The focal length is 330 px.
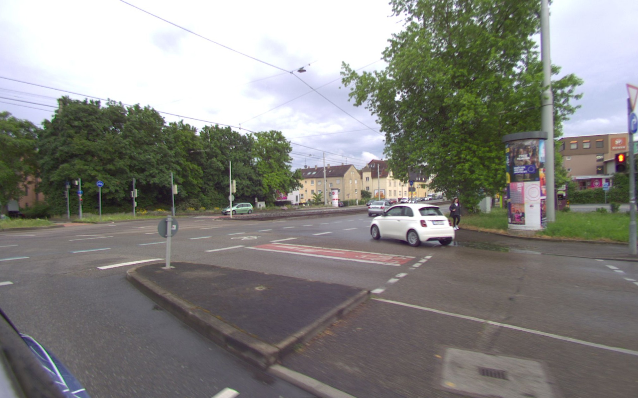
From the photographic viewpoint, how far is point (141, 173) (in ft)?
129

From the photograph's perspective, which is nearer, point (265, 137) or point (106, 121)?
point (106, 121)

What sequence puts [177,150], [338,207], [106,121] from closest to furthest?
[106,121] < [177,150] < [338,207]

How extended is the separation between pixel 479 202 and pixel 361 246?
32.7 feet

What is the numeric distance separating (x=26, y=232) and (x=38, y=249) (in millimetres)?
9350

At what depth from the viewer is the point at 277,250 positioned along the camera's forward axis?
34.4ft

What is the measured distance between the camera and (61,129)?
3676cm

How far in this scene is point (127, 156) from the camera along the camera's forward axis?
36770 mm

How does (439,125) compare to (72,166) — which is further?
(72,166)

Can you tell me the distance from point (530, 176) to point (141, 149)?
39369 mm

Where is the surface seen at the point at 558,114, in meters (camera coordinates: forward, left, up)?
(16.27, -11.99, 3.97)

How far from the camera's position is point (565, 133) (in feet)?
53.8

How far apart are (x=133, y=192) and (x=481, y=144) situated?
39.3 m

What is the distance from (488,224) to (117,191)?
35.4m

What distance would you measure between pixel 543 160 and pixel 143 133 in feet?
126

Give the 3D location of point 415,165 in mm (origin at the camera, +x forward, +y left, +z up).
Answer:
(19032, -5814, 1802)

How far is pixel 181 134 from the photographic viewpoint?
4361 cm

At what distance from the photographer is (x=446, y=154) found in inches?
726

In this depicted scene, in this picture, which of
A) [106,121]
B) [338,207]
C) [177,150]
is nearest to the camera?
[106,121]

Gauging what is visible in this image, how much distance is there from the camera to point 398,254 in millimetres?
9959

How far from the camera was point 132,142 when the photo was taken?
124 ft

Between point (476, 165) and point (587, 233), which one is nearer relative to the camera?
point (587, 233)

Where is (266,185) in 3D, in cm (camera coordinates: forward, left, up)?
(5593, 800, 208)
